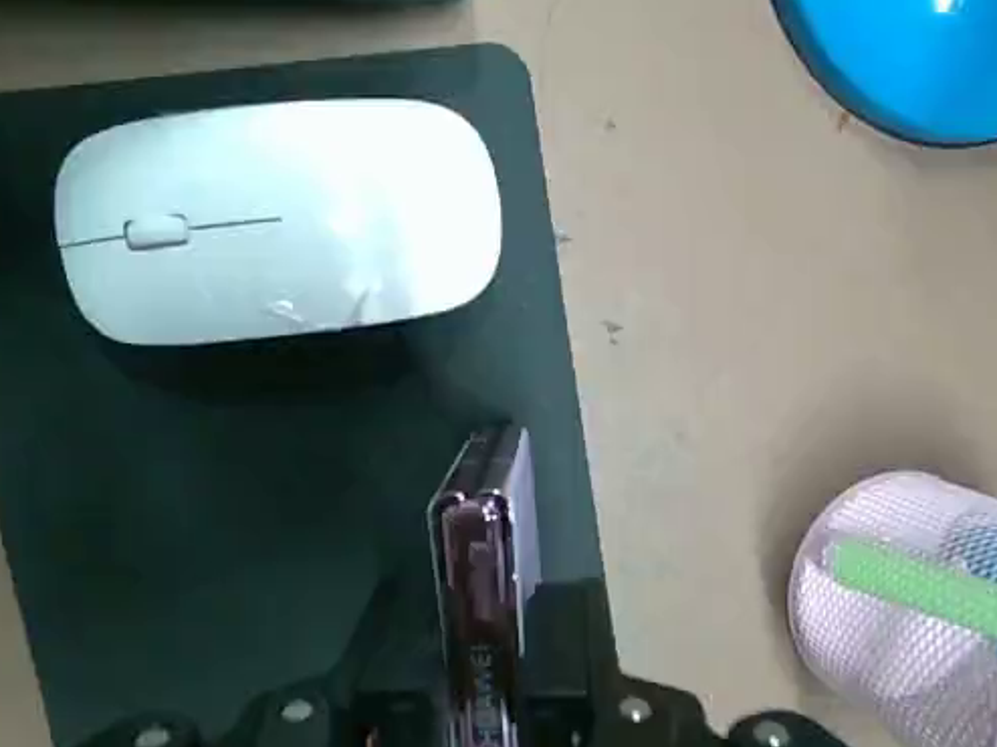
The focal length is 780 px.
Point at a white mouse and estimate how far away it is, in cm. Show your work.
Position in the image: (295, 217)
Edge pixels: (57, 242), (496, 198)
Size in pixels = sqrt((496 - 57)^2 + (242 - 198)^2) = 441 px
Actual size: about 11.1 cm
Depth = focal length * actual size / size in pixels = 780 * 11.1 / 441 = 19.6 cm
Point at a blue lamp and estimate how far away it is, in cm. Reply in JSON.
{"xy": [945, 5], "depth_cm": 24.7}
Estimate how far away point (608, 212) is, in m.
0.24
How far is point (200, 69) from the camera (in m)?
0.21
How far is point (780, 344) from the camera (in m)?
0.25
